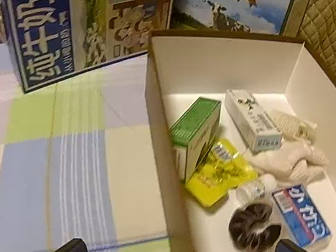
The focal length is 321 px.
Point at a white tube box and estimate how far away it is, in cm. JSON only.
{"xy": [253, 125], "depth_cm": 40.5}
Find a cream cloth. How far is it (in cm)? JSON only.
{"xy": [292, 158], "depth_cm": 37.7}
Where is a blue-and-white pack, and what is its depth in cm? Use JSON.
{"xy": [301, 216], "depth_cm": 34.9}
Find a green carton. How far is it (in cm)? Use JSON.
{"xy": [195, 125], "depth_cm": 35.9}
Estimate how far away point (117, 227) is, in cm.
35.4
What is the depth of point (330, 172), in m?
0.43
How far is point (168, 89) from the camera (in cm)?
48.6
